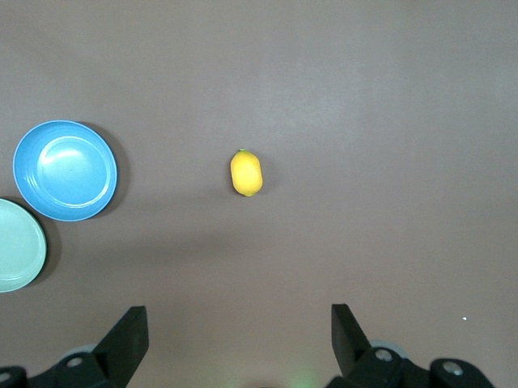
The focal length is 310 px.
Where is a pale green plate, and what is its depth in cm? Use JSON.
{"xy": [16, 245], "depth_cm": 64.2}
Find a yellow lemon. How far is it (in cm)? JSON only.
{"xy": [247, 173], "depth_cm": 57.6}
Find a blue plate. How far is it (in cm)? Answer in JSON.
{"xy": [65, 170], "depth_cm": 62.0}
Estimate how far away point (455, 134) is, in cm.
63.4
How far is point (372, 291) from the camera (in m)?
0.685
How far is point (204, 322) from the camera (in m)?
0.689
